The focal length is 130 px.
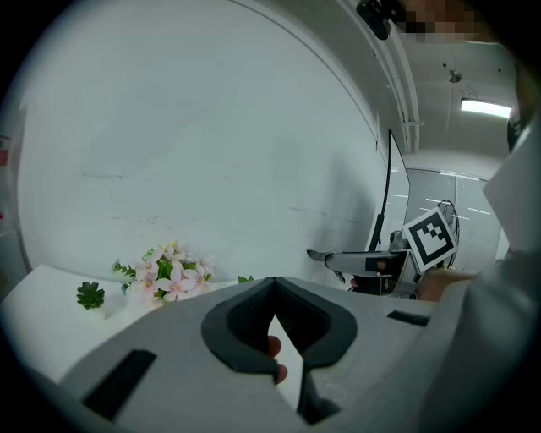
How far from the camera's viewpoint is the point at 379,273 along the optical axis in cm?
13.8

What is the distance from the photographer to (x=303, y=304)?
6.9 cm

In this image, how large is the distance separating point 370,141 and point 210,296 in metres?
1.827

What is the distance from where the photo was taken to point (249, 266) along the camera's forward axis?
0.534 m

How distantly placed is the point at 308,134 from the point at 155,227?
76.5 cm

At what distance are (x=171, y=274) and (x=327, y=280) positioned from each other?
3.971ft

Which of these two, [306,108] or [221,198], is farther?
[306,108]

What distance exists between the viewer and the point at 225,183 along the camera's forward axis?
0.416 meters

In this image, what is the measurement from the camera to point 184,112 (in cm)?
28.8

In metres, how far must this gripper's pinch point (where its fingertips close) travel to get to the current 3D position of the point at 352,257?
0.121

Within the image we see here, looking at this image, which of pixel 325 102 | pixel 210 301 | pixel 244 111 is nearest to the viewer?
pixel 210 301

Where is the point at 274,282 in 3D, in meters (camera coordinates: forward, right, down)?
(0.097, 0.002, 0.055)

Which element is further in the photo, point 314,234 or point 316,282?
point 316,282

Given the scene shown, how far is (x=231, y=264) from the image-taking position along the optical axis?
482 millimetres

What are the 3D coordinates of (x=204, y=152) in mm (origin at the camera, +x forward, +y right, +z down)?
(356, -217, -202)

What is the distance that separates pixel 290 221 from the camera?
2.030 feet

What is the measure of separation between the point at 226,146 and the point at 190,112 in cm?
16.7

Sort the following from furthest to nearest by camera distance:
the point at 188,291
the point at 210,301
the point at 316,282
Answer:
1. the point at 316,282
2. the point at 188,291
3. the point at 210,301

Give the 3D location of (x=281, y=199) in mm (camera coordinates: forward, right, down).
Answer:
(564, 45, -74)

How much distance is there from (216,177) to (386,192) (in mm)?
891

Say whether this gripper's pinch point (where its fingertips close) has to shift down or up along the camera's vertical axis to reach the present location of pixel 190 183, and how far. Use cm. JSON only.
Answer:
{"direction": "up", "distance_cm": 15.6}

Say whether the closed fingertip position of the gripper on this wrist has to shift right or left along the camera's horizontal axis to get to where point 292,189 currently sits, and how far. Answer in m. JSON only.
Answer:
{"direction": "right", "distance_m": 0.086}

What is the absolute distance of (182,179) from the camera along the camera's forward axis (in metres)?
0.337

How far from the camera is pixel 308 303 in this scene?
0.067 meters

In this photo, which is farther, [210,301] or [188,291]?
[188,291]

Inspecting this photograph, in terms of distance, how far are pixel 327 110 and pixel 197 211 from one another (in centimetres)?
92.7

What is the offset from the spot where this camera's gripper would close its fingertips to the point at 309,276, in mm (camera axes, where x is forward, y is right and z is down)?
(729, 262, 384)
